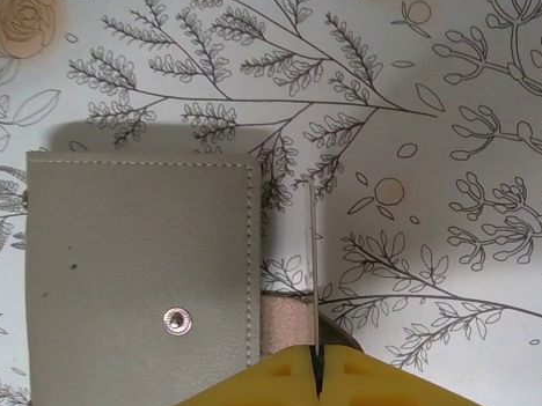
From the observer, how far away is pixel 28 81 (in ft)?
0.54

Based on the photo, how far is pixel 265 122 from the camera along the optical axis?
0.15 metres

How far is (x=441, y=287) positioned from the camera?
0.14 meters

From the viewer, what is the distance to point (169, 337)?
0.478ft

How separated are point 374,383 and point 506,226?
8.4cm

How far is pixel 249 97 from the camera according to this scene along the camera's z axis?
0.15 metres

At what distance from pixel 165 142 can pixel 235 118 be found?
0.085 ft

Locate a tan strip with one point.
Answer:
(286, 319)

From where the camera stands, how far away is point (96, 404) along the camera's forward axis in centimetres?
15.5

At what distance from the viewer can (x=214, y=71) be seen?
14.8 centimetres

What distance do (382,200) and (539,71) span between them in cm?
6.0

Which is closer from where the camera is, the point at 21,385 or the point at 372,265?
the point at 372,265

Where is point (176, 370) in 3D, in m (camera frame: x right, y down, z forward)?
(-0.030, 0.053, 0.147)

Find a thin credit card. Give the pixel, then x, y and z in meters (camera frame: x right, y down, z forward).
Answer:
(314, 267), at (0.014, 0.021, 0.146)

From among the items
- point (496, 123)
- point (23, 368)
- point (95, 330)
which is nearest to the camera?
point (496, 123)

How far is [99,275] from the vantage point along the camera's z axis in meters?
0.15

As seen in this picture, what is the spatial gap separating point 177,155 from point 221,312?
0.05 m

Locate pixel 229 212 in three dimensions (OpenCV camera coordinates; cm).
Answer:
(-1.2, 0.3, 14.0)

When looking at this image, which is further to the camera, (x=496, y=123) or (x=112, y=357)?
(x=112, y=357)
